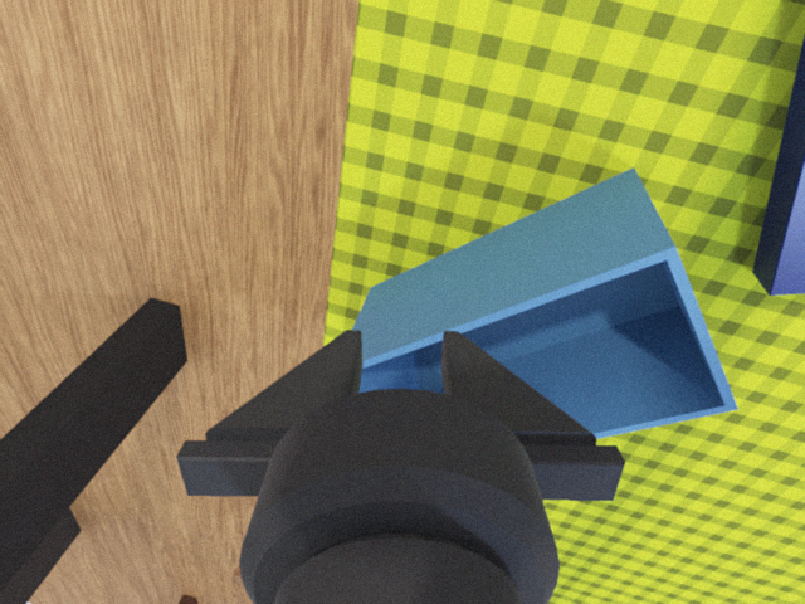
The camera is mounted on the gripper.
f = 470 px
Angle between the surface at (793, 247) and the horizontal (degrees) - 0 deg
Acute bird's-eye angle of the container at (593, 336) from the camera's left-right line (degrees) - 33 deg
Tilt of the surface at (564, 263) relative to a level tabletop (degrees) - 90 deg
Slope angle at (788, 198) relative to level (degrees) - 88 deg
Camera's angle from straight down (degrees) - 38 deg
